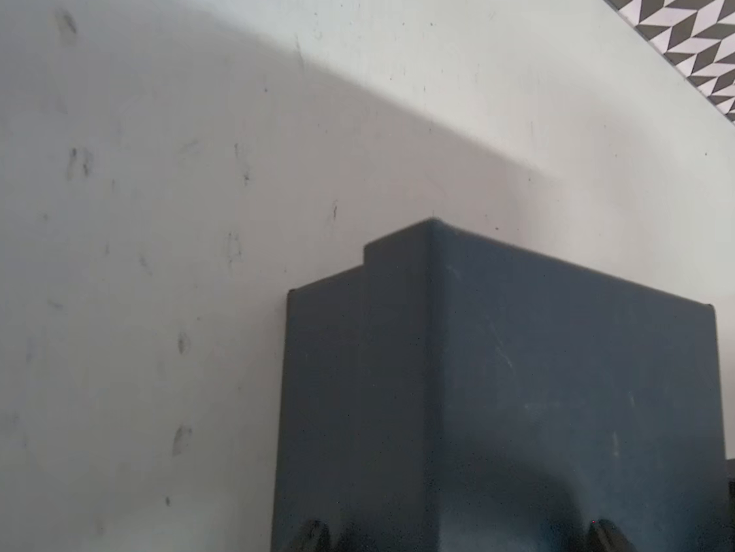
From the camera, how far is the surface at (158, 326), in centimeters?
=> about 12.9 centimeters
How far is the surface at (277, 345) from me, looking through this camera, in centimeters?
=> about 14.4 centimeters
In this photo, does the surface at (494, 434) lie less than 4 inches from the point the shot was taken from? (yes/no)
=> yes
